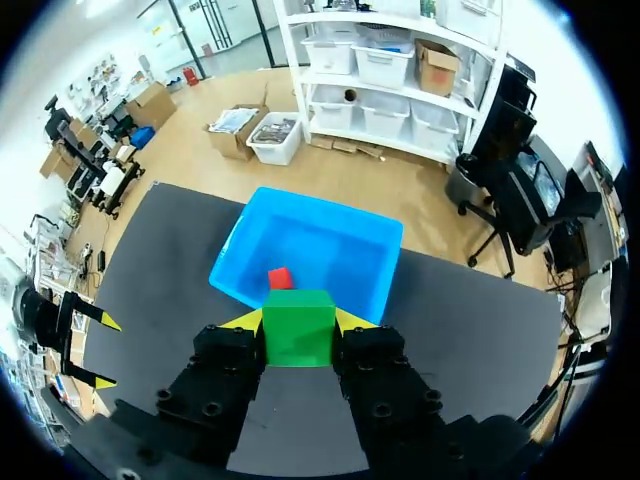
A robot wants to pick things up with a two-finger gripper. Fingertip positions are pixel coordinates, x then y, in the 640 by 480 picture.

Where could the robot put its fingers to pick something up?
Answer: [[253, 320], [266, 292]]

